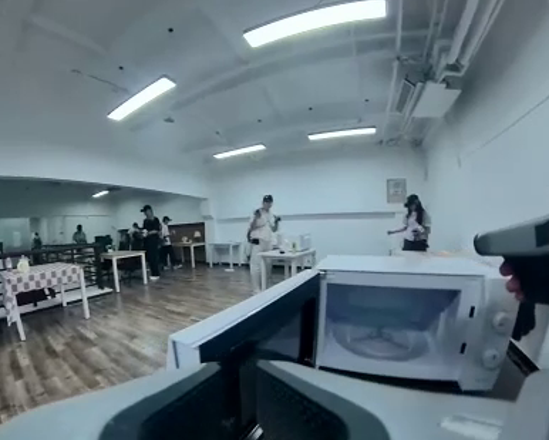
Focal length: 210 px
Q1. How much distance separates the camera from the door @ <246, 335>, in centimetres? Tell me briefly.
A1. The camera sees the door @ <246, 335> at a depth of 20cm.

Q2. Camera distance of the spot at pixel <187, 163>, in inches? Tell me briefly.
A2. In camera coordinates, the spot at pixel <187, 163> has a depth of 212in.

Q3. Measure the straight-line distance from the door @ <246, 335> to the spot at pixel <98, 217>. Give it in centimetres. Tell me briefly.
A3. The distance from the door @ <246, 335> to the spot at pixel <98, 217> is 677cm.

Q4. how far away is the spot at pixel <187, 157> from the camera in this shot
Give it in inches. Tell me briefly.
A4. Measured from the camera, the spot at pixel <187, 157> is 212in away.

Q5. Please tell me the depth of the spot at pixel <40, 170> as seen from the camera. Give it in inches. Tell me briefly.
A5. The z-distance from the camera to the spot at pixel <40, 170> is 87in.

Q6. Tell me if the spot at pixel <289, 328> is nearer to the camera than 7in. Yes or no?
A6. no

